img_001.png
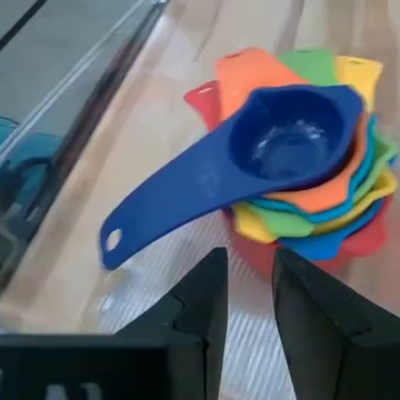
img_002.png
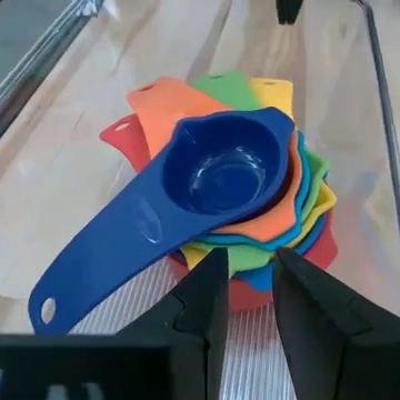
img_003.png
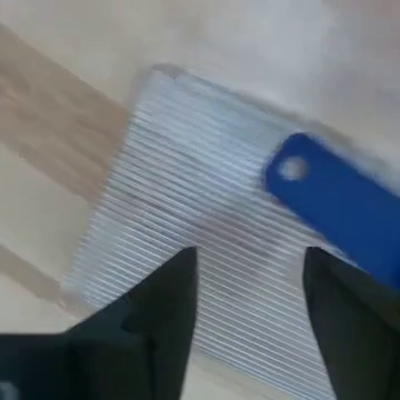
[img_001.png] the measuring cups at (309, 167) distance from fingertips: 6 centimeters
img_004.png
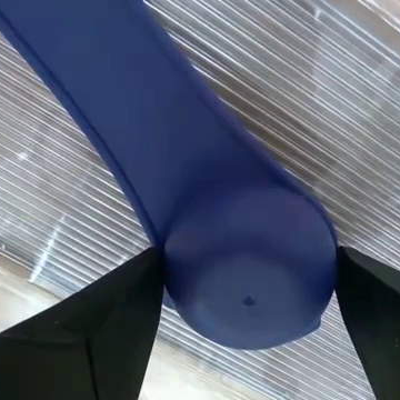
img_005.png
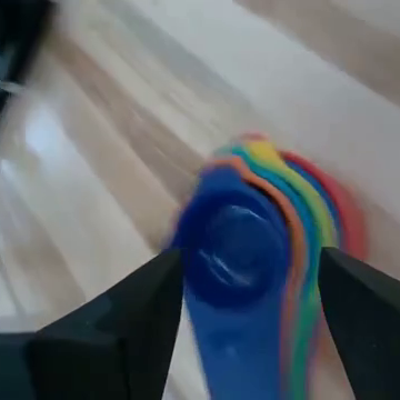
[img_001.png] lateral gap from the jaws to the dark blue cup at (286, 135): 2 centimeters right
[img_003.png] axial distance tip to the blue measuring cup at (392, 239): 5 centimeters
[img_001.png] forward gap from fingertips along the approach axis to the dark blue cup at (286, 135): 7 centimeters
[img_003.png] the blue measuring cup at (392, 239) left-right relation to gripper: Right
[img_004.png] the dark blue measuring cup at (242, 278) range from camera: 9 centimeters
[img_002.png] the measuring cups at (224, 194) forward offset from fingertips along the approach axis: 5 centimeters
